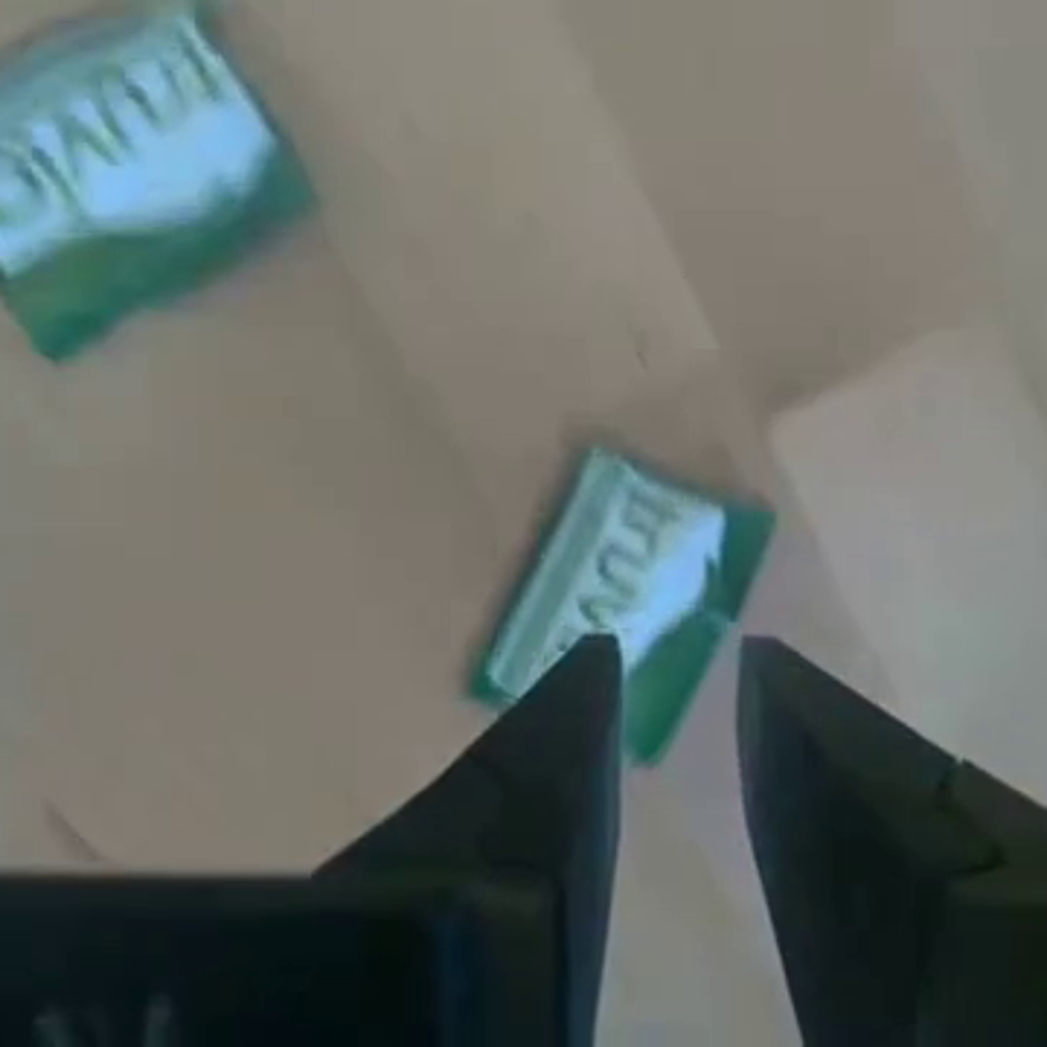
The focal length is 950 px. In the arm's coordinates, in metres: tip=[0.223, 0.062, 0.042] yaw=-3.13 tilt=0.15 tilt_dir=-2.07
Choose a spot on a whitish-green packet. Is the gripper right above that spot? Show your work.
Whitish-green packet: pixel (103, 161)
Where the gripper would land: (627, 557)
Offset right in the image ≈ -0.079 m
Offset up in the image ≈ 0.063 m
Image right, in the arm's axes = (cos(yaw), sin(yaw)) = (cos(-3.13), sin(-3.13)) = (-1.000, -0.012)
Image up, in the arm's axes = (-sin(yaw), cos(yaw)) = (0.012, -1.000)
Move = offset right × image right + offset up × image up = -0.079 × (-1.000, -0.012) + 0.063 × (0.012, -1.000) = (0.080, -0.062) m
New position = tip + move = (0.223, 0.062) + (0.080, -0.062) = (0.303, 0.000) m
Distance to move = √(0.080² + (-0.062)²) = 0.101 m
Lined up (within 0.02 m)? 0.101 ≥ 0.02, so no
